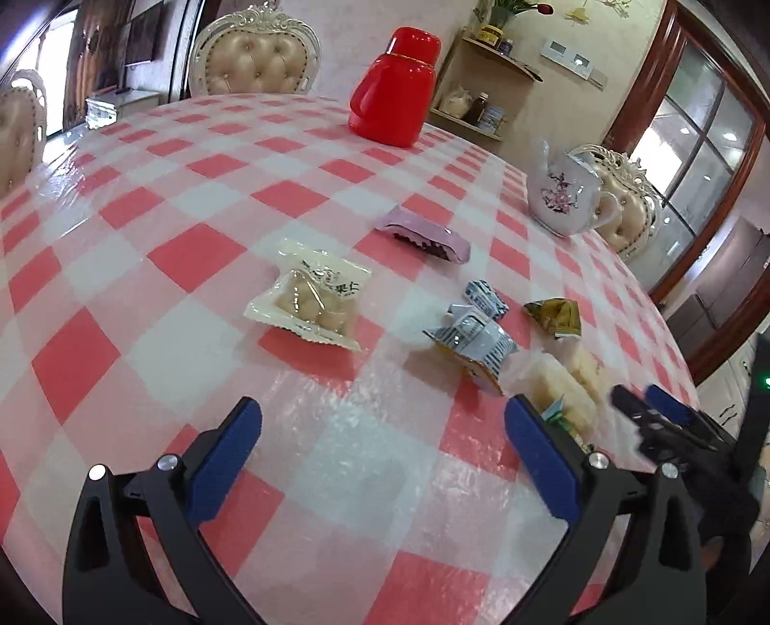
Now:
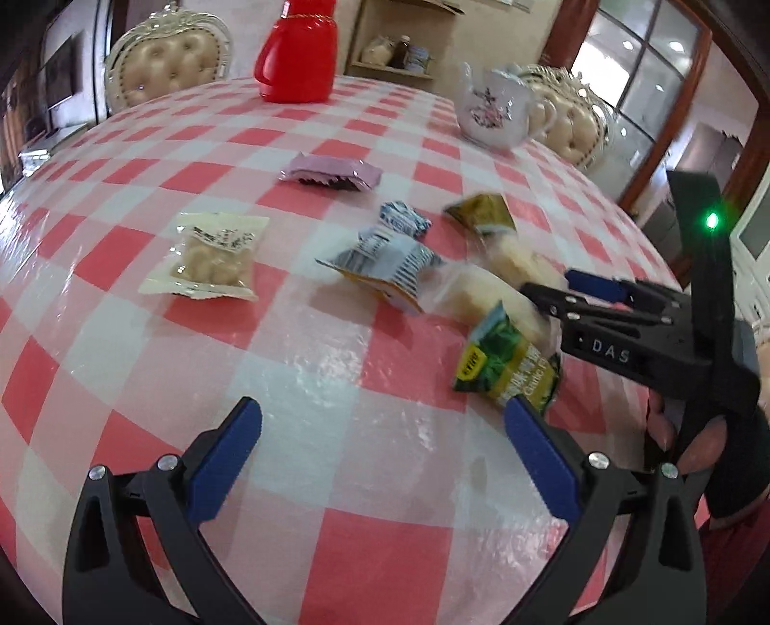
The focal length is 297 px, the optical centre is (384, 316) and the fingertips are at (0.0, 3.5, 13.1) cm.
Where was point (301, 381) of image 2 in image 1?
[390, 436]
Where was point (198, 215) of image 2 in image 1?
[301, 246]
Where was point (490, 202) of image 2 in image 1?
[569, 310]
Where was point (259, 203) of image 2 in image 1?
[357, 248]
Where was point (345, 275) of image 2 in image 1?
[438, 346]
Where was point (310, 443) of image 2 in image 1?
[392, 492]
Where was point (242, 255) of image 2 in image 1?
[348, 303]
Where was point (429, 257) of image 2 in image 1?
[512, 346]
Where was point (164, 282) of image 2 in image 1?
[271, 312]
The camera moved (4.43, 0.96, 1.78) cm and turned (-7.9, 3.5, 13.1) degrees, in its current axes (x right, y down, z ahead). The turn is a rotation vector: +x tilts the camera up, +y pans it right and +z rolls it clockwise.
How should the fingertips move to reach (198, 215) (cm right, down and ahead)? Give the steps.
Match in image 1: (301, 246)
Lens distortion: too large to triangulate
Depth by eye ≈ 15.7 cm
Right of the camera ≈ -12.0 cm
Down from the camera ≈ -6.5 cm
From the fingertips = (right, down, depth) - fingertips = (-12.0, -6.5, 15.7) - (0.0, 3.5, 13.1) = (-12.0, -10.0, 2.6) cm
Would closing now pinch that exact spot? no
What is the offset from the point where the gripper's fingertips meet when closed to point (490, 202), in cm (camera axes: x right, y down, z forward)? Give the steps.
Match in image 1: (569, 310)
Lens distortion: too large to triangulate
Depth by eye ≈ 22.0 cm
Right of the camera ≈ 8.7 cm
Down from the camera ≈ -9.3 cm
From the fingertips = (right, down, depth) - fingertips = (8.7, -9.3, 22.0) - (0.0, 3.5, 13.1) = (8.7, -12.8, 8.9) cm
Would closing now pinch that exact spot? no
